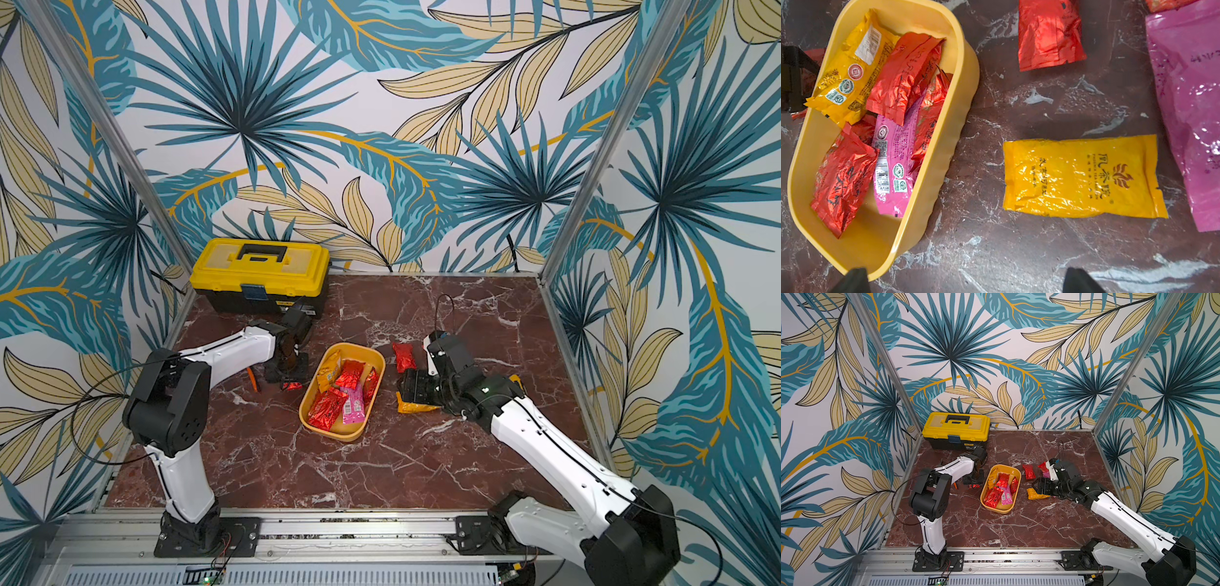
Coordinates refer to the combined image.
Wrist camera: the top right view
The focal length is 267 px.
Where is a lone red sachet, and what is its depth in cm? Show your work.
Position in the image: (1049, 13)
Edges: (1019, 14), (1078, 10)
Span in the image = sqrt((1078 - 1019)^2 + (14 - 10)^2) = 59 px
Real span ≈ 4.8 cm
Depth = focal length * real span / span in the image = 267 * 4.8 / 59 = 21.7 cm
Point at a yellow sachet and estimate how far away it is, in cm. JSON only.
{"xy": [1082, 177], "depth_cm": 19.6}
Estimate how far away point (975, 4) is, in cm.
28.6
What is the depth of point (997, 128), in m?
0.264
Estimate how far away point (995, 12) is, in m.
0.275
